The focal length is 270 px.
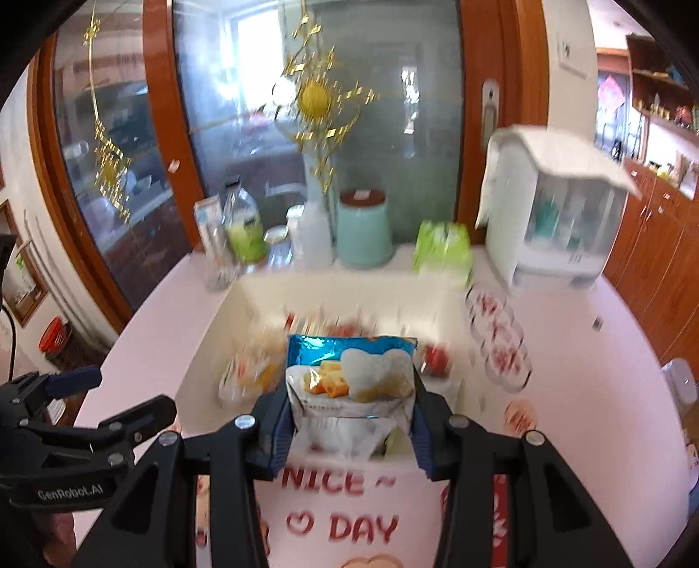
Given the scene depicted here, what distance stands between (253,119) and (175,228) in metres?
1.40

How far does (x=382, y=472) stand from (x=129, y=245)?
4.910 feet

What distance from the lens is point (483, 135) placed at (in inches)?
16.29

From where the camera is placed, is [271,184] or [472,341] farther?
[271,184]

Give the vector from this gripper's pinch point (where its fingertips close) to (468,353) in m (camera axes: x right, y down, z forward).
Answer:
(0.121, 0.017, 0.123)

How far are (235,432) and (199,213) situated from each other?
0.62m

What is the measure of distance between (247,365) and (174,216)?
5.420ft

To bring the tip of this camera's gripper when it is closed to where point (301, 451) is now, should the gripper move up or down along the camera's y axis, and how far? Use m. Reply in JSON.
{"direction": "down", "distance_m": 0.102}

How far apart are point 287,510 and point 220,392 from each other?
0.16 metres

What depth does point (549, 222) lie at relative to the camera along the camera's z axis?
1.143 ft

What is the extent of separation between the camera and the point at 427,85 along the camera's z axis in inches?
14.70

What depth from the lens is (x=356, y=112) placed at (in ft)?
1.40

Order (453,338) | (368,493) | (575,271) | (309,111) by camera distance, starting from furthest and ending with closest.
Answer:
(309,111)
(575,271)
(453,338)
(368,493)

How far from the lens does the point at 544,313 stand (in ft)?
1.29

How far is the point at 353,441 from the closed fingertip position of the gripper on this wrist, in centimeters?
10.3

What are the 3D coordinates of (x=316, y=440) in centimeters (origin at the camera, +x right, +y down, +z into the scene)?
(-3.1, 12.8, 22.1)

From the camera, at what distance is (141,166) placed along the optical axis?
43.99 inches

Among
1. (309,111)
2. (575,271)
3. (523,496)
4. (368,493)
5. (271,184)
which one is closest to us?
(523,496)

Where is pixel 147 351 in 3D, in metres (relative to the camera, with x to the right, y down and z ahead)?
(-0.387, 0.097, 0.394)

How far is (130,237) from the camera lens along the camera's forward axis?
102.8cm

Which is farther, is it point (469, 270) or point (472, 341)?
point (469, 270)

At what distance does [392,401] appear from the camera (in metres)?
0.10

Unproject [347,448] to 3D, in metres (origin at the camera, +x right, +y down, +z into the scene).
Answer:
(-0.002, 0.122, 0.196)

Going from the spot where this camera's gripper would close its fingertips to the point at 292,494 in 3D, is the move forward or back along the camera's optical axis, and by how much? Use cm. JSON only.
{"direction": "forward", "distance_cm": 10.3}

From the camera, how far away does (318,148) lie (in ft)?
1.58

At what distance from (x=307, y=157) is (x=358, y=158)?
106 millimetres

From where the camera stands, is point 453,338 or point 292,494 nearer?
point 292,494
